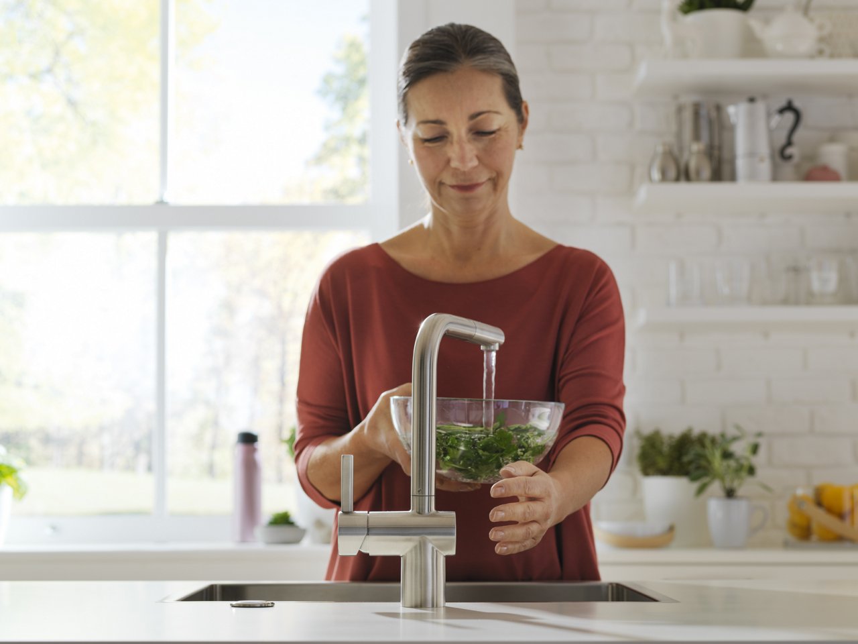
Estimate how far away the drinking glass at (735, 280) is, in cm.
293.9
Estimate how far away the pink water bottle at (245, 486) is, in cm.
295.5
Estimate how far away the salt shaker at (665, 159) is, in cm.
294.1
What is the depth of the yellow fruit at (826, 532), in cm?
277.5
